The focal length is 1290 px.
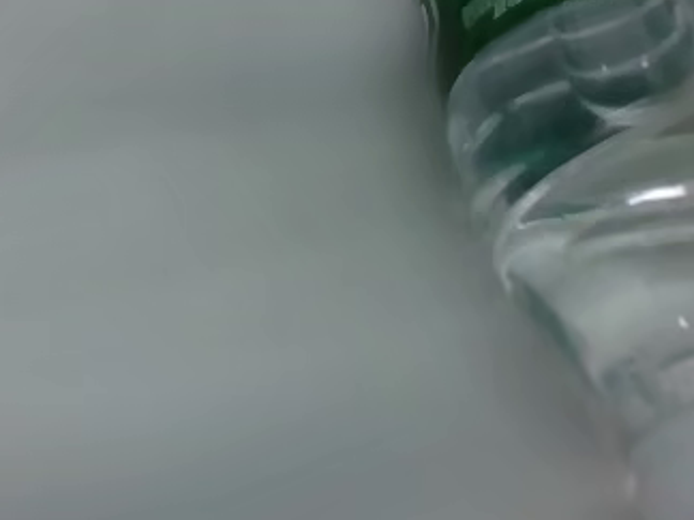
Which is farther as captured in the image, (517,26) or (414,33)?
(414,33)

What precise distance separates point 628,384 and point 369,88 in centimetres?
11.6

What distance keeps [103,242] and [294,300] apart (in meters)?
0.05

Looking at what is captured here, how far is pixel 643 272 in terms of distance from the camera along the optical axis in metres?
0.23

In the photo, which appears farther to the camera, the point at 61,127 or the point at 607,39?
the point at 61,127

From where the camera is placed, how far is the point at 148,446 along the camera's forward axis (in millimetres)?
267

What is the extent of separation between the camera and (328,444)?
0.27 meters

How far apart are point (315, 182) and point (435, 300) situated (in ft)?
0.14

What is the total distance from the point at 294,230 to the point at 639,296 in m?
0.09

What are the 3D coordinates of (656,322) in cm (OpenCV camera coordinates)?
(5.3, 1.1, 22.8)

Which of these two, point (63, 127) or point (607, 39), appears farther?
point (63, 127)

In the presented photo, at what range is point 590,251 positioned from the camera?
236 millimetres

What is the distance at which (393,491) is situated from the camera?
262 mm

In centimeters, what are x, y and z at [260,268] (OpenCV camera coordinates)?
(-1.9, 0.2, 28.9)

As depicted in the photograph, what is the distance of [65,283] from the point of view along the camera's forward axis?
288 mm

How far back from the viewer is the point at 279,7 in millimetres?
330

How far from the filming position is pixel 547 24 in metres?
0.25

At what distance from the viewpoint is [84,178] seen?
303 mm

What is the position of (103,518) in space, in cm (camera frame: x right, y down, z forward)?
(-4.9, 5.2, 25.9)

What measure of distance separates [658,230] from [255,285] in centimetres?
9.2

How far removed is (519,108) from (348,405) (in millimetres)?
71
